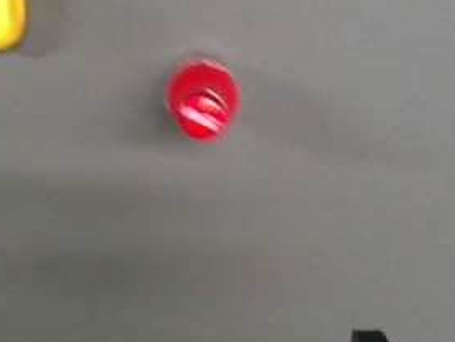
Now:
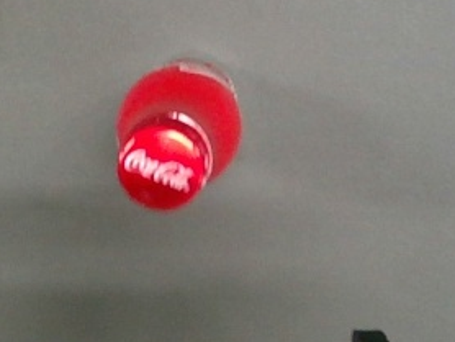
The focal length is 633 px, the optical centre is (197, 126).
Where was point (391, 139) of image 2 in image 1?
[336, 111]
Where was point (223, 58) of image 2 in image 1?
[227, 51]
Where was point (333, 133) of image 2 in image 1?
[297, 105]
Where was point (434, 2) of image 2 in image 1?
[369, 21]
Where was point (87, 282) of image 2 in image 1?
[127, 197]
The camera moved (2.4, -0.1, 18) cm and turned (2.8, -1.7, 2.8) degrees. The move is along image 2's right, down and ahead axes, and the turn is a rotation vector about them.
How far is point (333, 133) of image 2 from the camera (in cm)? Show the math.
Match in image 1: (297, 105)
Lens distortion: small
Without the rotation = (297, 105) rotated by (-2.8, 1.7, -2.8) degrees = (316, 131)
Shift in x = 316 − 333 = -17 px
Pixels from centre = 316 − 197 = 119 px
Depth = (focal length × move right − pixels from centre × move ahead) ÷ shift = (633 × 2.4 − 119 × 18) ÷ (-17) = (1519.2 − 2142) ÷ (-17) = -622.8 ÷ (-17) = 36.6 cm
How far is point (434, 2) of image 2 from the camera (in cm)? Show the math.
Match in image 1: (369, 21)
Lens distortion: small
Without the rotation = (369, 21) rotated by (-2.8, 1.7, -2.8) degrees = (383, 43)
Shift in x = 383 − 434 = -51 px
Pixels from centre = 383 − 197 = 186 px
Depth = (focal length × move right − pixels from centre × move ahead) ÷ shift = (633 × 2.4 − 186 × 18) ÷ (-51) = (1519.2 − 3348) ÷ (-51) = -1828.8 ÷ (-51) = 35.9 cm
